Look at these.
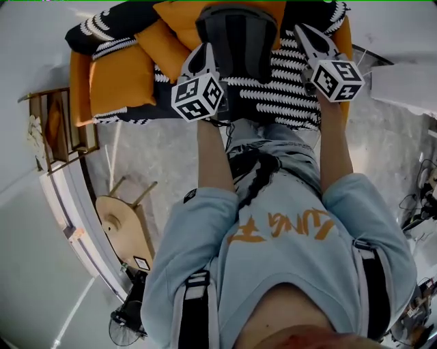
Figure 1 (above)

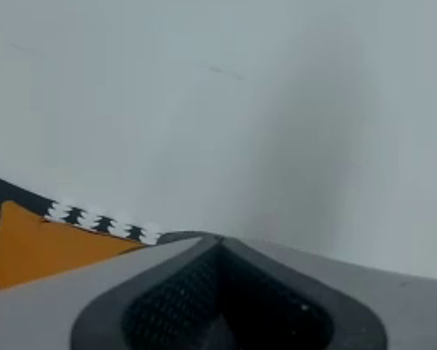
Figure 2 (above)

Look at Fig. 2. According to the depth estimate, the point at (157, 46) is 449 millimetres from the camera.
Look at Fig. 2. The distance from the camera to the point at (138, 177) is 535 millimetres.
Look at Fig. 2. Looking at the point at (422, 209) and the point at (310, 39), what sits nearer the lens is the point at (310, 39).
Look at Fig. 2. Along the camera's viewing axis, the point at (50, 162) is 505 millimetres out.
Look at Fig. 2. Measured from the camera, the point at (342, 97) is 527 millimetres away.
